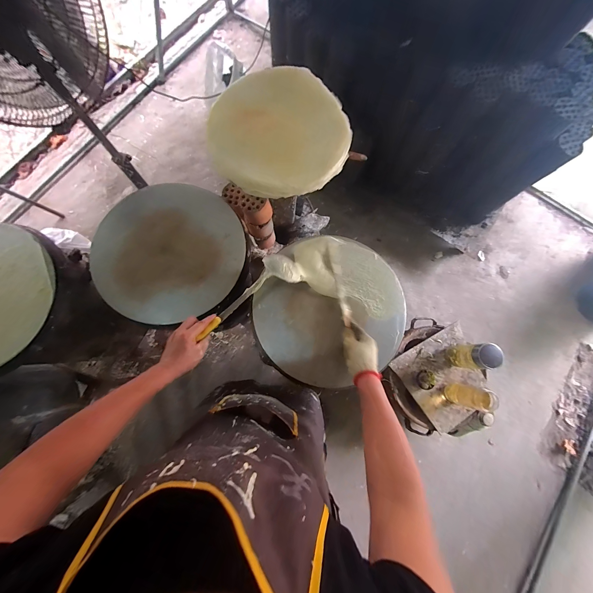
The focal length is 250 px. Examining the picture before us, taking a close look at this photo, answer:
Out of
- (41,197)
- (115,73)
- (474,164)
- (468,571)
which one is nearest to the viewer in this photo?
(474,164)

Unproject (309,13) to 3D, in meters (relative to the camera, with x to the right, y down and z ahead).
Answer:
(0.049, -1.078, 0.959)

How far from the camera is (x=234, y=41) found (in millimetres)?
1997

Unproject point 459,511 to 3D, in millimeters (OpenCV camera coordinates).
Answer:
(874, 1155, 1351)

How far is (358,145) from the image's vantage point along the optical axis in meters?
1.229

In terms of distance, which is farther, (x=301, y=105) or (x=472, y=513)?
(x=472, y=513)

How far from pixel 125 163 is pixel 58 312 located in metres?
0.724

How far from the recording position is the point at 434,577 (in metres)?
0.261

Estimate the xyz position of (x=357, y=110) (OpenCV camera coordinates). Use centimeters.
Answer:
(27.5, -84.3, 114.3)

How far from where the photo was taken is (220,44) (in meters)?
1.379

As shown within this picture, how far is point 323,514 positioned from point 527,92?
1.379m

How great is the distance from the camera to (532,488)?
1.349m

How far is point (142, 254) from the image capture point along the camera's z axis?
0.660m

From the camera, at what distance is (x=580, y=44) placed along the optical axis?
3.097 ft

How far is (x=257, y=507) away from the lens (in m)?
0.231

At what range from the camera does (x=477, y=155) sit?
43.85 inches

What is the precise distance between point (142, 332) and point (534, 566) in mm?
2273

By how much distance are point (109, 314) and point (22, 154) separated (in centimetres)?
199.3

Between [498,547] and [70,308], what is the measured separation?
2.212 m

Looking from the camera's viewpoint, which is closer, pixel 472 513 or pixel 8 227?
pixel 8 227

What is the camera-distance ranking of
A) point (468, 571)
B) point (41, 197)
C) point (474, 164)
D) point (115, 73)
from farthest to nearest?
point (115, 73) > point (41, 197) > point (468, 571) > point (474, 164)

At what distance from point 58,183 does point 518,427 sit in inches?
128.86

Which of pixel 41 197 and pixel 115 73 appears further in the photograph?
pixel 115 73
